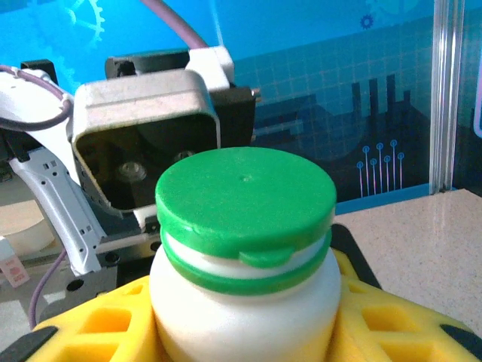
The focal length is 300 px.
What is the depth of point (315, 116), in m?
0.721
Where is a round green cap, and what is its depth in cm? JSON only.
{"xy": [253, 205], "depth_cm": 5.8}
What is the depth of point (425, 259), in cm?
53.5
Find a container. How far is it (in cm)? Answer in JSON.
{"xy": [245, 273], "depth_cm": 5.5}
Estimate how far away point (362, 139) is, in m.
0.750
